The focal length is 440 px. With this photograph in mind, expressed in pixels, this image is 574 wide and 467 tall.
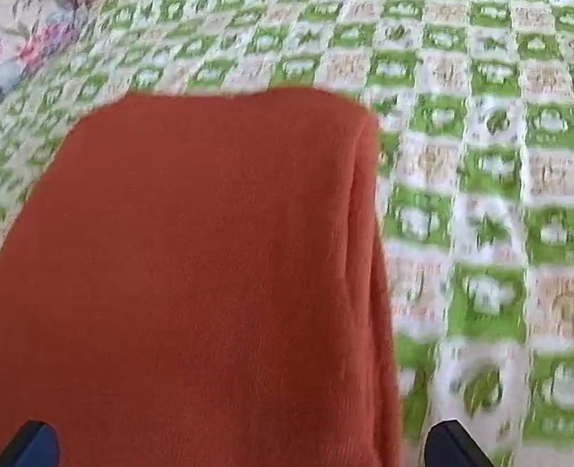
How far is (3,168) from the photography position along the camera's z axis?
40.1 centimetres

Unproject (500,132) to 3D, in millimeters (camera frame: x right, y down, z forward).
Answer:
(144, -72, 268)

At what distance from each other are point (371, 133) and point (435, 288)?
8.9cm

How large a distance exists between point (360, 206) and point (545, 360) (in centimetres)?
10.8

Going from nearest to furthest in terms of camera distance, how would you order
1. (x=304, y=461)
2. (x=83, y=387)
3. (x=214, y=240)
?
(x=304, y=461) → (x=83, y=387) → (x=214, y=240)

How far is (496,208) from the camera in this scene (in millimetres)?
232

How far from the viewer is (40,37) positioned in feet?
1.791

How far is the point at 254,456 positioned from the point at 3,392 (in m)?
0.132

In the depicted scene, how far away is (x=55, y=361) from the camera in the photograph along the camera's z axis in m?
0.173

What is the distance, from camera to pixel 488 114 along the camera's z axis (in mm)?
280

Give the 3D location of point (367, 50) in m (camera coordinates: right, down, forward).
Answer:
(0.069, -0.153, 0.341)

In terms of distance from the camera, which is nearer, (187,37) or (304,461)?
(304,461)

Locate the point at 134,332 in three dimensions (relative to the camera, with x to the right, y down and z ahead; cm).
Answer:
(-6.4, 4.1, 17.3)

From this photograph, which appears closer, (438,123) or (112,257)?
(112,257)

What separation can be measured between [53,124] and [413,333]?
0.425m

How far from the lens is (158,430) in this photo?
14.4 centimetres

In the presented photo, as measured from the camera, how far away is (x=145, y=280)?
0.627 ft

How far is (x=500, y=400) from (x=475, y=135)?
18.0 cm

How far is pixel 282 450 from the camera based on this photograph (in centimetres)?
13.3

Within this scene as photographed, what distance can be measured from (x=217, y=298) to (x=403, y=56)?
258 millimetres

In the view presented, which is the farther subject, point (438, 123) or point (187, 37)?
point (187, 37)

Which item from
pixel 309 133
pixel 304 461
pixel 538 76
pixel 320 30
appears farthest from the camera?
pixel 320 30

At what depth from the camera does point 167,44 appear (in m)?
0.434
